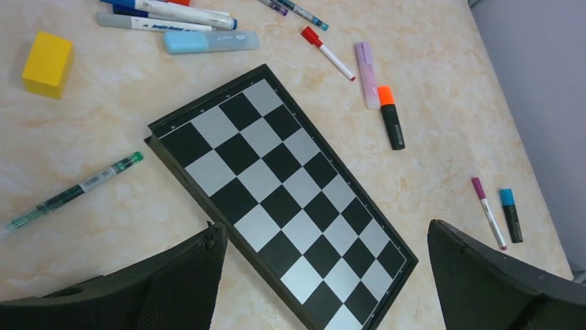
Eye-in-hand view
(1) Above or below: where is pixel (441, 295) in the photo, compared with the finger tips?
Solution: below
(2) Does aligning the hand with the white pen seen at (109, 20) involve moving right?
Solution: no
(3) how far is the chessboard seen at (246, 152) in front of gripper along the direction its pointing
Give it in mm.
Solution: about 176 mm
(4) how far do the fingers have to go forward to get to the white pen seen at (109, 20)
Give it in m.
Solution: about 0.277 m
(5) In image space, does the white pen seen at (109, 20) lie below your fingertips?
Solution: no
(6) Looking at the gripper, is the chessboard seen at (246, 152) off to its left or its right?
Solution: left
